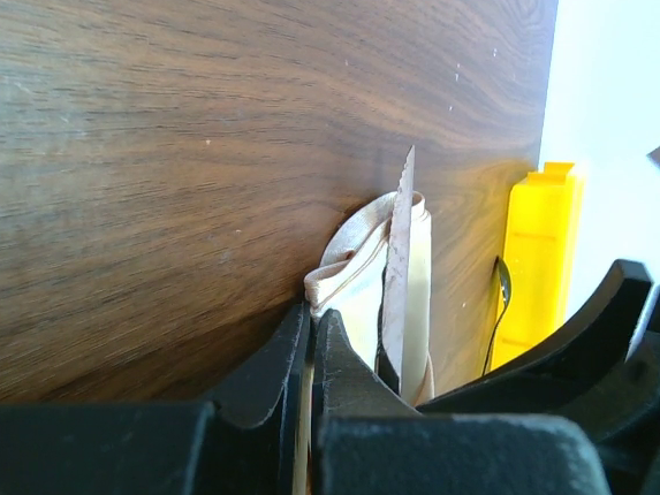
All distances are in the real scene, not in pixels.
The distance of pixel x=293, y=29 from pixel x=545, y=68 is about 0.543 m.
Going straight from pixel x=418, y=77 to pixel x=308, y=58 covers 0.092 m.
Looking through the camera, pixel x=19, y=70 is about 0.073 m away.
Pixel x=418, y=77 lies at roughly 0.212 m from the camera.
